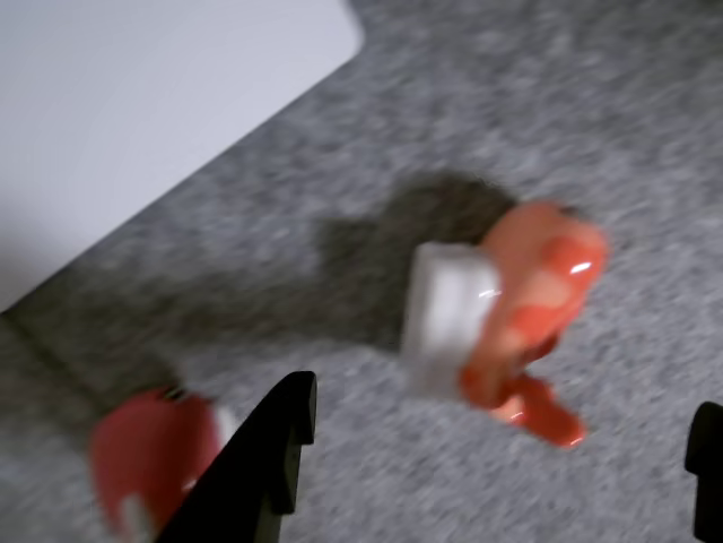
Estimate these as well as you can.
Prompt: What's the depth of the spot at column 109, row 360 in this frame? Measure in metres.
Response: 0.128 m.

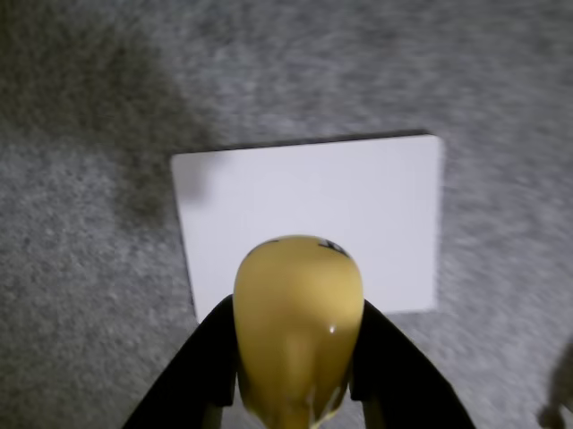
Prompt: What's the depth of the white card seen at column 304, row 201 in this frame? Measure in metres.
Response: 0.191 m.

